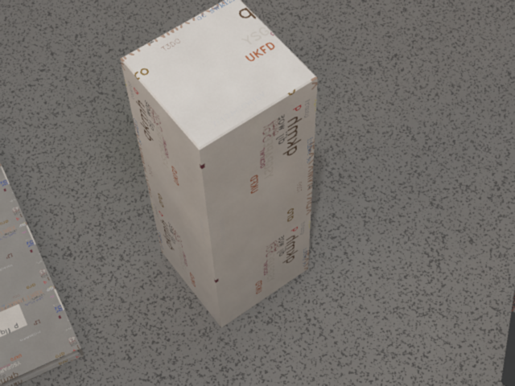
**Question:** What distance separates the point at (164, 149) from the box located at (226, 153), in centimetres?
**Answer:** 4.6

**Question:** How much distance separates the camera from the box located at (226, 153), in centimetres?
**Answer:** 46.4

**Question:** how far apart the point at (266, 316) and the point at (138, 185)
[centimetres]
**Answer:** 12.9

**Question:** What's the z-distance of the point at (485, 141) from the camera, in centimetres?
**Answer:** 68.1

